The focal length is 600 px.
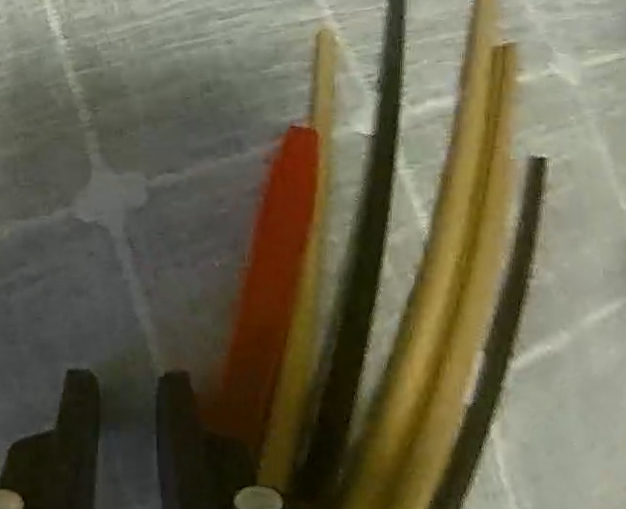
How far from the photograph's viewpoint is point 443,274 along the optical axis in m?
0.14

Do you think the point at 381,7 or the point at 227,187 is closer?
the point at 227,187

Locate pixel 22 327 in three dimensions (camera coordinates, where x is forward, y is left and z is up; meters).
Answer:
(0.119, 0.063, -0.017)

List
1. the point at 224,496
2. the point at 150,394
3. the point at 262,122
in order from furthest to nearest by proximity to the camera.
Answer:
1. the point at 262,122
2. the point at 150,394
3. the point at 224,496

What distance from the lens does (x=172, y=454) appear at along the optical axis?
0.09 m

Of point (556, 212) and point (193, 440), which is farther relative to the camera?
point (556, 212)

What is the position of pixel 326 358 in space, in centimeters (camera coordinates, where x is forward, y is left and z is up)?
(13.3, -0.4, -2.3)

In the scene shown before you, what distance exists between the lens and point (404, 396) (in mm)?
133

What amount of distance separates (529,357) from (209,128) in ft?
0.33

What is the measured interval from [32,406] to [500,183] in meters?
0.13

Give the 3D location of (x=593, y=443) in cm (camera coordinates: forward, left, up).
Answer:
(14.7, -8.2, -5.0)

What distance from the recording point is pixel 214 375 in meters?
0.13

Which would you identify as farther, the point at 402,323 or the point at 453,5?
the point at 453,5

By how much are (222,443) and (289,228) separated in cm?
5.5

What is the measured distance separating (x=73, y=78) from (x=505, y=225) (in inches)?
4.63

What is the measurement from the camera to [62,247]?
12.5 centimetres

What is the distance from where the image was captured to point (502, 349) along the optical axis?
146 millimetres

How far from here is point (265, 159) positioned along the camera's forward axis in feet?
0.46

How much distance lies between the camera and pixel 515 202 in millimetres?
156

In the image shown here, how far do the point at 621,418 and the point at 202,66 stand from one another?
0.15 metres

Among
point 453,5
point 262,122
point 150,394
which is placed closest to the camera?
point 150,394

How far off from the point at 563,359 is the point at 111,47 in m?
0.14

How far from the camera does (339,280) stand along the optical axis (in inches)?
5.48
